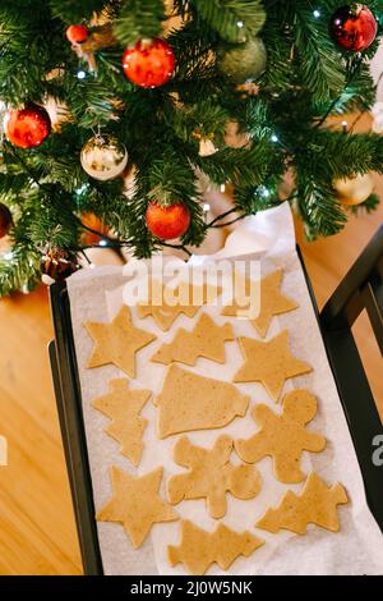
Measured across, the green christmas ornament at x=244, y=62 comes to 5.7 cm.
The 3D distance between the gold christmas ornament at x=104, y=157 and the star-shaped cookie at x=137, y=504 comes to 42.6 cm.
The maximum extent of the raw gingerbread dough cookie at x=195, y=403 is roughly 11.8 cm.
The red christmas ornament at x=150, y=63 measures 5.5 cm across.
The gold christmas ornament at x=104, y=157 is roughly 5.9 cm across.
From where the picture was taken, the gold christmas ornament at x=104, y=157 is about 115.2 cm away.
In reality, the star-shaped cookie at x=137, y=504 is 8.9 cm wide.
